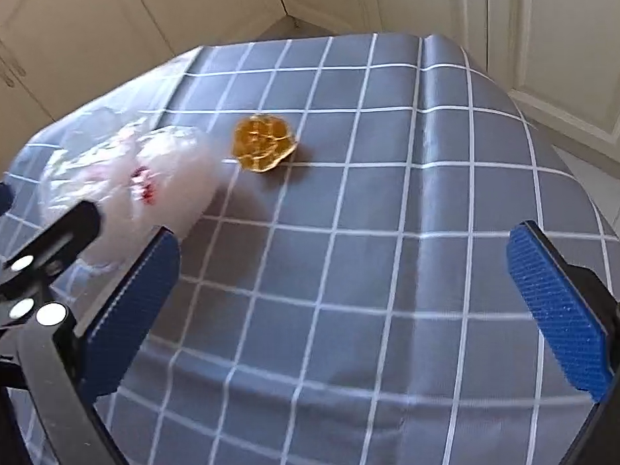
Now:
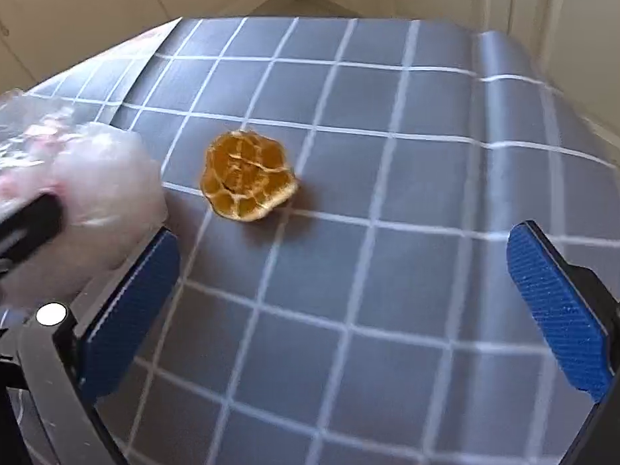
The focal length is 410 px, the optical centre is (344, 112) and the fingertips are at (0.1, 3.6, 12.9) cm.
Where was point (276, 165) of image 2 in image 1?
[283, 135]
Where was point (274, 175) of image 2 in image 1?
[281, 142]
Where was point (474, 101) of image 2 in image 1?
[416, 85]
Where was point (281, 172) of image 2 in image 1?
[285, 139]
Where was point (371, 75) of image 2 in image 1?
[344, 74]
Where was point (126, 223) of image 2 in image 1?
[185, 205]
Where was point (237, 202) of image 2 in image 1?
[257, 161]
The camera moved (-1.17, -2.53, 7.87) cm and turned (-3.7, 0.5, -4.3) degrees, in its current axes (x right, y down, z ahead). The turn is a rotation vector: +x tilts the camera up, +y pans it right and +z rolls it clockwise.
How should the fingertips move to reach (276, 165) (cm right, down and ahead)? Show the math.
Same point in image 1: (283, 135)
Lens distortion: small
Without the rotation = (283, 135) rotated by (3.7, -0.5, 4.3) degrees = (279, 104)
Shift in y = 104 - 165 = -61 px
Pixels from centre = 104 - 112 = -8 px
Depth = (focal length · move down - pixels from centre · move ahead) / shift = (410 · (-2.53) - (-8) · 7.87) / (-61) = (-1037.3 - (-62.96)) / (-61) = -974.34 / (-61) = 16.0 cm
Right of the camera = (x - centre x) · depth / focal length = (276 - 344) · 16.0 / 410 = -2.7 cm
Down from the camera = (y - centre y) · depth / focal length = (165 - 112) · 16.0 / 410 = 2.1 cm
From the fingertips = (right, down, depth) - fingertips = (-2.7, 2.1, 16.0) - (0.1, 3.6, 12.9) = (-2.8, -1.5, 3.1) cm
Between the fingers? no
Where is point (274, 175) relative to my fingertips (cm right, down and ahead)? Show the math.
Same point in image 1: (281, 142)
Lens distortion: small
Without the rotation = (281, 142) rotated by (3.7, -0.5, 4.3) degrees = (276, 111)
Shift in y = 111 - 175 = -64 px
Pixels from centre = 111 - 112 = -1 px
Depth = (focal length · move down - pixels from centre · move ahead) / shift = (410 · (-2.53) - (-1) · 7.87) / (-64) = (-1037.3 - (-7.87)) / (-64) = -1029.43 / (-64) = 16.1 cm
Right of the camera = (x - centre x) · depth / focal length = (274 - 344) · 16.1 / 410 = -2.7 cm
Down from the camera = (y - centre y) · depth / focal length = (175 - 112) · 16.1 / 410 = 2.5 cm
From the fingertips = (right, down, depth) - fingertips = (-2.7, 2.5, 16.1) - (0.1, 3.6, 12.9) = (-2.8, -1.1, 3.2) cm
Between the fingers? no
